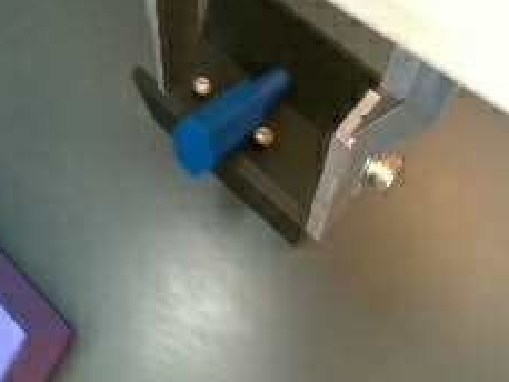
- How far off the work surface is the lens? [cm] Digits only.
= 22.8
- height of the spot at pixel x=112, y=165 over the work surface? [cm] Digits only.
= 0.0
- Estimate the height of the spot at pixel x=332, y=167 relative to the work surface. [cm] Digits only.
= 11.9
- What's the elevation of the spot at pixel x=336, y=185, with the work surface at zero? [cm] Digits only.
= 11.6
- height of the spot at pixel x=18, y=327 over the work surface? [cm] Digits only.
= 5.4
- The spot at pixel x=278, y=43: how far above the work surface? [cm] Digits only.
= 2.6
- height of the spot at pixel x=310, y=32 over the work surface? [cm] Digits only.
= 3.7
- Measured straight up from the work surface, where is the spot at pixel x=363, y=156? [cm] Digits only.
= 12.6
